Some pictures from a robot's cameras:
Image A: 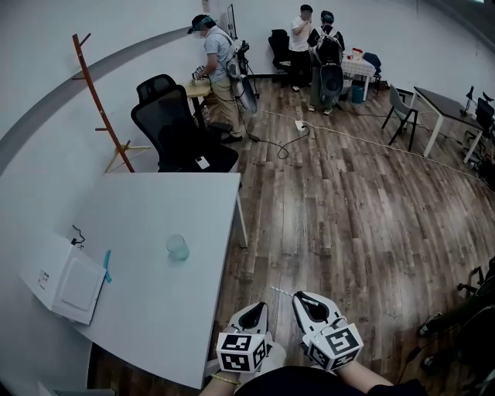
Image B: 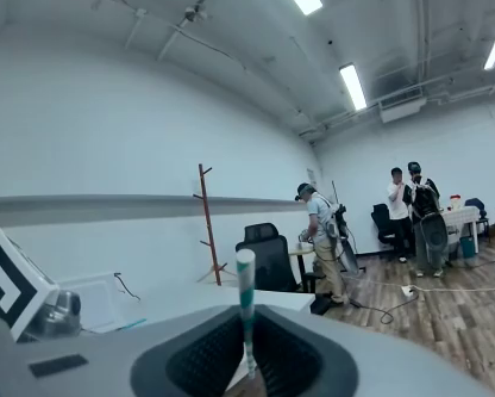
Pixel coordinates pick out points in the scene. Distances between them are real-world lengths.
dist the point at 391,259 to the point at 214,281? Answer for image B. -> 3.37 m.
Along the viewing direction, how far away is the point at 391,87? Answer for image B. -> 2.77 m.
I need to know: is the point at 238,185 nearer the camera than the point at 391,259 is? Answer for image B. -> Yes.
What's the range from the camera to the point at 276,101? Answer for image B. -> 2.80 m.
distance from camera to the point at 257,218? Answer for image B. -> 2.32 m.
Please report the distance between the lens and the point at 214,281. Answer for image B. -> 1.38 m.
